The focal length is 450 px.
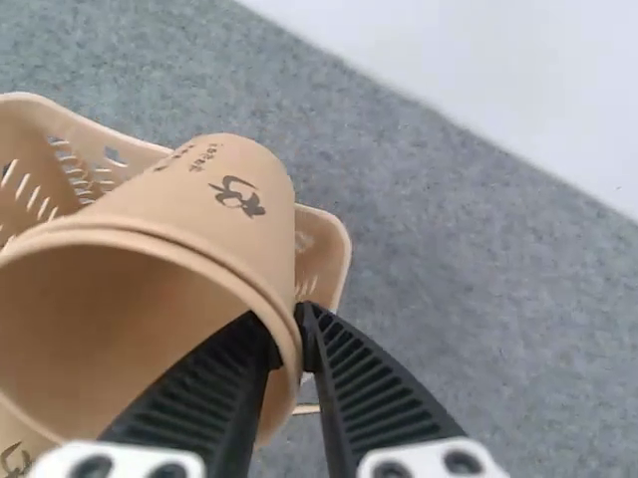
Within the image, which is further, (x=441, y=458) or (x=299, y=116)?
(x=299, y=116)

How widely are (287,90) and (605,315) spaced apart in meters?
0.37

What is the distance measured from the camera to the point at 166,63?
36.0 centimetres

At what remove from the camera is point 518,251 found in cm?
42.5

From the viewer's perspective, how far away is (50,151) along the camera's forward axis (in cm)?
19.7

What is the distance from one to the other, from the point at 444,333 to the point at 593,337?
0.16 m

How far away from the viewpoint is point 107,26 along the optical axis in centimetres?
35.2

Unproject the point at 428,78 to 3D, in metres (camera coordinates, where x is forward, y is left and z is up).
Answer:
(0.408, -0.090, 0.146)

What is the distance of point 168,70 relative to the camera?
1.178 feet

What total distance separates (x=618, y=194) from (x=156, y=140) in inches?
17.58

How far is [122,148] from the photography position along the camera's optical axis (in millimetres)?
189

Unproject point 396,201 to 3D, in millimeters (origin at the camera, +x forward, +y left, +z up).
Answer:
(396, -59, 34)

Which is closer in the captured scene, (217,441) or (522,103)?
(217,441)

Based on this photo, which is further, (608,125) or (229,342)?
(608,125)

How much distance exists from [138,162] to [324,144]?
21.3cm

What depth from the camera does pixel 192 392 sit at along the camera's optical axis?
0.09m

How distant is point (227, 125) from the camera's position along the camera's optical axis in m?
0.36

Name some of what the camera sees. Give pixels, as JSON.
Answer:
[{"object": "paper cup", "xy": [169, 288]}]
